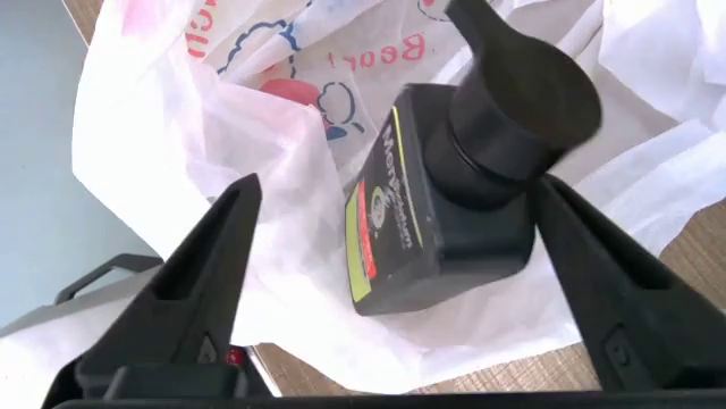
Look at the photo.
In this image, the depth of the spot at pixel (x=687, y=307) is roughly 71 mm.
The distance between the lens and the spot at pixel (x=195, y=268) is 88 mm.
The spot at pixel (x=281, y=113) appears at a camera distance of 191 mm.
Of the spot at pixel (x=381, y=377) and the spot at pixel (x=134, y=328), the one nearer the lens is the spot at pixel (x=134, y=328).
